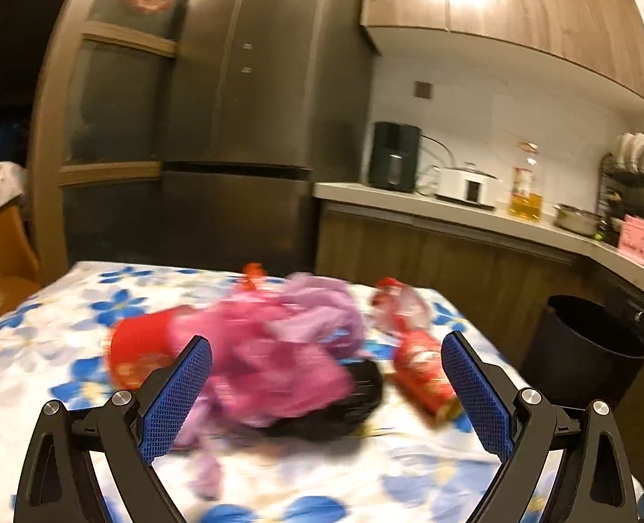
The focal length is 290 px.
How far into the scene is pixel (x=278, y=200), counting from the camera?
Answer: 35.5 in
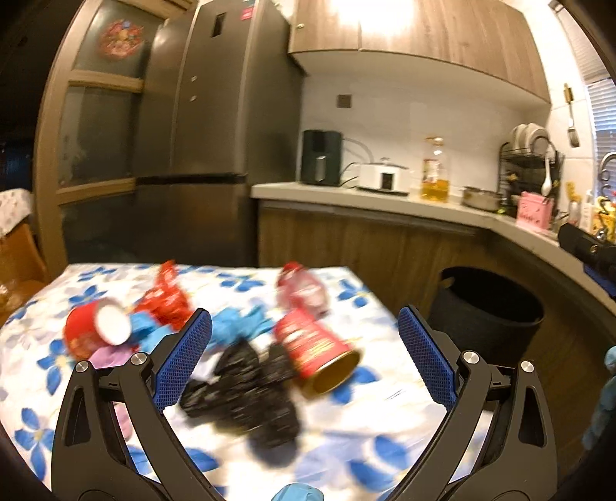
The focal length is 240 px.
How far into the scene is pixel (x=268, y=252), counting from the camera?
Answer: 39.8 in
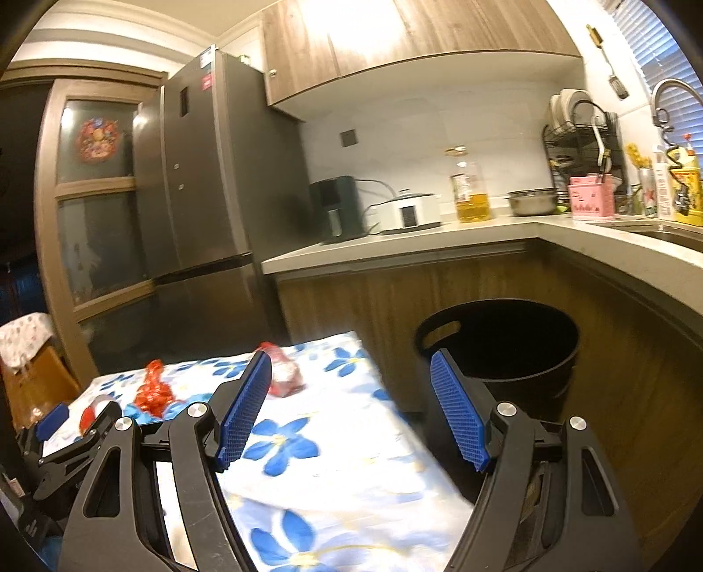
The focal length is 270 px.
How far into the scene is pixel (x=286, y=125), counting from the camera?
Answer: 47.9 in
